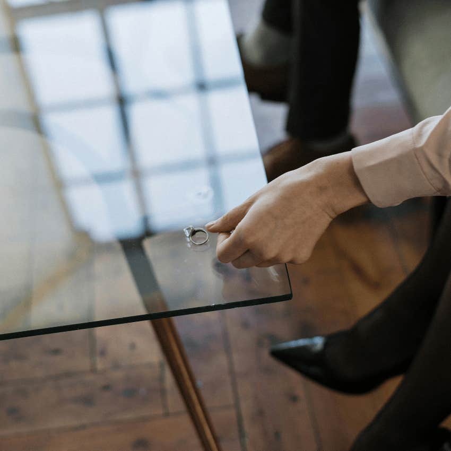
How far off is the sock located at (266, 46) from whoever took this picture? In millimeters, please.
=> Around 1265 millimetres.
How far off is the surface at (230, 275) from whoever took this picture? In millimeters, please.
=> Around 795 millimetres.
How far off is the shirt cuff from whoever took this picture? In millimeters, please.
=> Around 801 millimetres.
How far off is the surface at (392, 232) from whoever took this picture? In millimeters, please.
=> Around 1261 millimetres.
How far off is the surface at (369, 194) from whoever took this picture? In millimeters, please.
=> Around 809 millimetres.
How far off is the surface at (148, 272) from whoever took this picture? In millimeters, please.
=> Around 805 millimetres.
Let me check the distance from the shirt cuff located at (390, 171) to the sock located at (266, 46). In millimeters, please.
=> Around 518 millimetres.
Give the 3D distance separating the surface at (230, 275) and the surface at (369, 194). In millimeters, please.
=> Around 150 millimetres.
